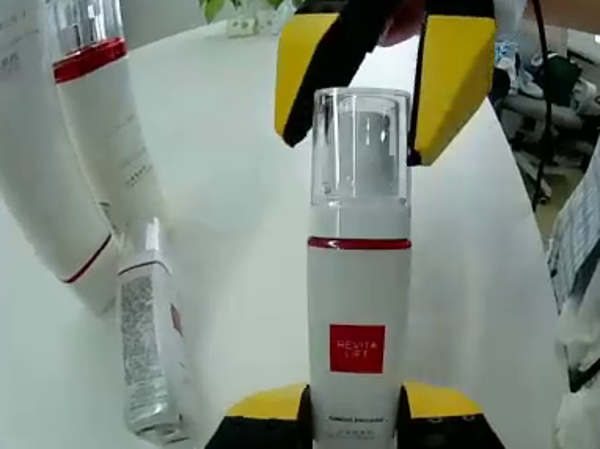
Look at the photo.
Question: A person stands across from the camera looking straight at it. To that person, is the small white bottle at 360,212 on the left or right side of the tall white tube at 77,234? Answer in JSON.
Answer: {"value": "left"}

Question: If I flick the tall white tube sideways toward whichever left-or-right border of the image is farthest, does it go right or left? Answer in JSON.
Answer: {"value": "right"}

